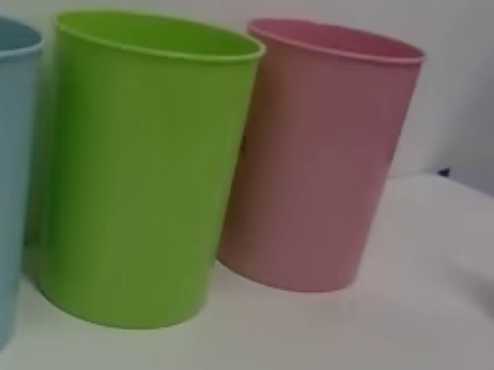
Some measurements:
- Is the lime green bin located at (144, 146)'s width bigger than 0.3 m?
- No
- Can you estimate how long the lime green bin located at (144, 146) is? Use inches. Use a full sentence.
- Judging from the image, the lime green bin located at (144, 146) is about 10.1 in long.
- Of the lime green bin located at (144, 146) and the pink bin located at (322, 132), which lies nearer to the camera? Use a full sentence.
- Looking at the lime green bin located at (144, 146) and the pink bin located at (322, 132), the camera sits closer to the lime green bin.
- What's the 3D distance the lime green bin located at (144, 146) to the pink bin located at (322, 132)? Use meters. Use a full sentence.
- A straight line from the lime green bin located at (144, 146) to the pink bin located at (322, 132) would be 0.174 m long.
